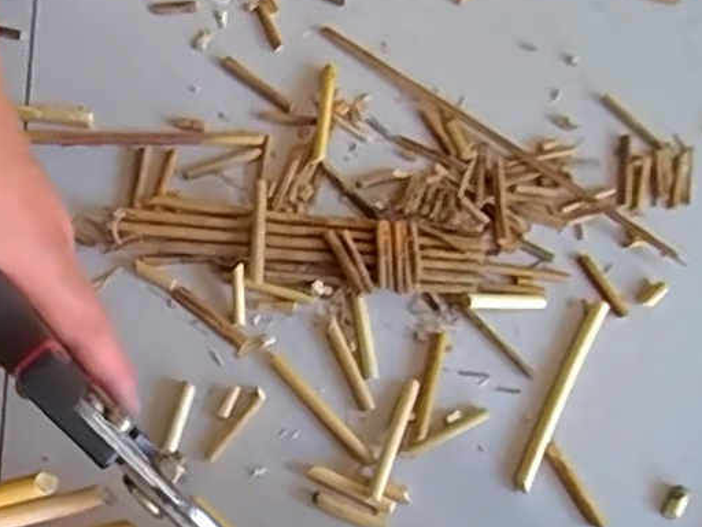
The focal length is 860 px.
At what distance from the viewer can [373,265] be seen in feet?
1.915

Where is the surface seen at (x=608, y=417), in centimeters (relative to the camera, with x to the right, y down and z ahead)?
(16.8, 10.4, 59.7)

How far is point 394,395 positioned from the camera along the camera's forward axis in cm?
57.2

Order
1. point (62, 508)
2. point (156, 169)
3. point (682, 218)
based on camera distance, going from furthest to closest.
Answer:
1. point (682, 218)
2. point (156, 169)
3. point (62, 508)

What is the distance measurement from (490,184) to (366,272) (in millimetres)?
116

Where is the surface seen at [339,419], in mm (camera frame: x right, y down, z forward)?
(-9, 101, 555)

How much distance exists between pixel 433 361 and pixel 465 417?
4.3cm

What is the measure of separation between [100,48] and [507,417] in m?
0.384

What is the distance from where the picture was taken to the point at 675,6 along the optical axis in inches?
28.36

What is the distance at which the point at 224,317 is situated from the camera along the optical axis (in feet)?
1.855

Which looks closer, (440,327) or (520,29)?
(440,327)

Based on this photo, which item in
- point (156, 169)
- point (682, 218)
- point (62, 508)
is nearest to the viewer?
point (62, 508)

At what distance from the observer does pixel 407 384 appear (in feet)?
1.879

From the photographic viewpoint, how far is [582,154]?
658mm

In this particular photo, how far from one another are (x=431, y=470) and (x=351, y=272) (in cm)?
13.9

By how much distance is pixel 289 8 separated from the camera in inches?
25.64

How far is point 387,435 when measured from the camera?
560 millimetres

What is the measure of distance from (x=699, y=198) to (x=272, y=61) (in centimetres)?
32.4

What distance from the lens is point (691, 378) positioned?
620mm

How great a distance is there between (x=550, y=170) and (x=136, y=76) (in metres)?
0.304

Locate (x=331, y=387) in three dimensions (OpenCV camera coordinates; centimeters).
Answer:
(-1.4, 8.2, 56.6)

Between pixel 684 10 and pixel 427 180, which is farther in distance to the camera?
pixel 684 10

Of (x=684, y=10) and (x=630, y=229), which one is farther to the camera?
(x=684, y=10)
